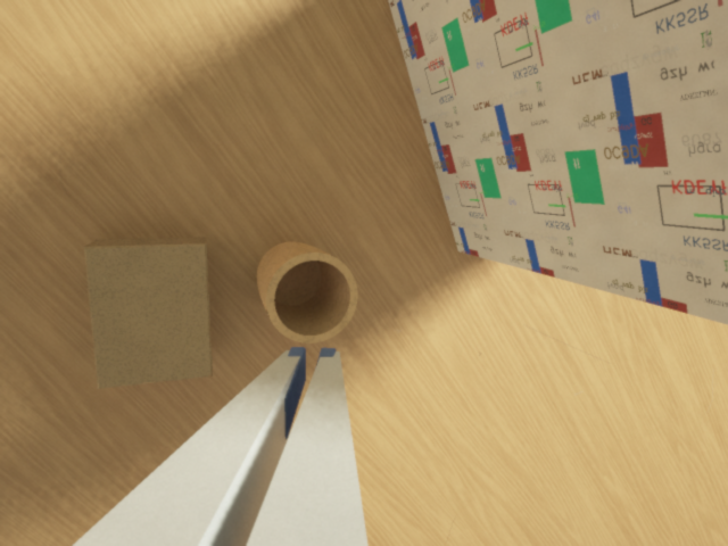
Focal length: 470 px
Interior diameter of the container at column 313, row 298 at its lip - 3.1 centimetres
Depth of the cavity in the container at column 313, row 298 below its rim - 4.5 centimetres
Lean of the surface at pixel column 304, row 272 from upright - 90 degrees
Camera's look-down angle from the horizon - 68 degrees
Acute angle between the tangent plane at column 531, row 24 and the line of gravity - 0 degrees
